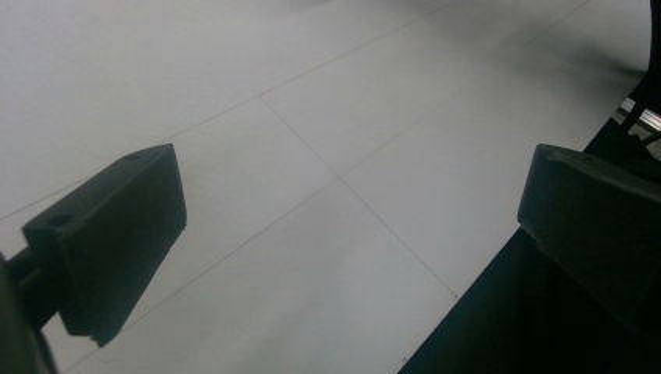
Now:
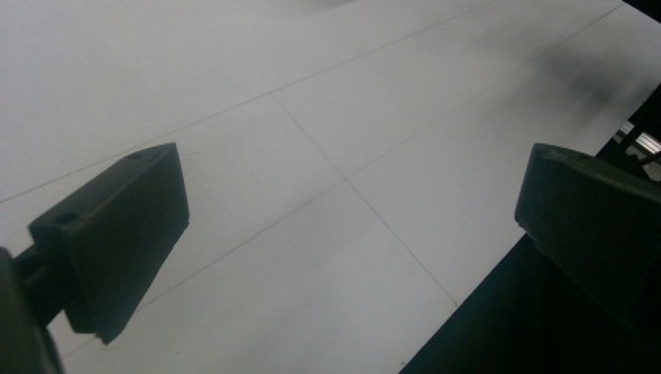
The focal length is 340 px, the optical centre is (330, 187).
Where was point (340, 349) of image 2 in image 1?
[342, 349]
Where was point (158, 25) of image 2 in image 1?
[144, 36]
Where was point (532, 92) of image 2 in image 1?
[522, 81]
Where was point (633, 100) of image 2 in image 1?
[624, 83]
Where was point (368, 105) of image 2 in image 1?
[358, 103]
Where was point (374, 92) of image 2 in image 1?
[364, 90]
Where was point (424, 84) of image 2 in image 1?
[414, 79]
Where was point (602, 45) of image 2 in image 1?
[590, 30]
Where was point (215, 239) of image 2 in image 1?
[211, 245]
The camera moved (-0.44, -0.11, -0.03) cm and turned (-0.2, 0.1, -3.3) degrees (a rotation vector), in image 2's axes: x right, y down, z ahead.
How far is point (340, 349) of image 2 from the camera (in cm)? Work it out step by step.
In image 1: (342, 349)
Lens distortion: small
With the camera's turn undone = (342, 349) rotated by (0.2, -0.1, 3.3) degrees = (332, 348)
Disparity in x = 332 − 340 = -8 px, too small to triangulate
Estimated depth ≈ 18.0 cm
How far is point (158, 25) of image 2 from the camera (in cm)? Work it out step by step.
In image 1: (144, 36)
Lens distortion: small
With the camera's turn undone = (144, 36) rotated by (0.2, -0.1, 3.3) degrees = (152, 24)
Disparity in x = 152 − 158 = -6 px, too small to triangulate
Estimated depth ≈ 27.4 cm
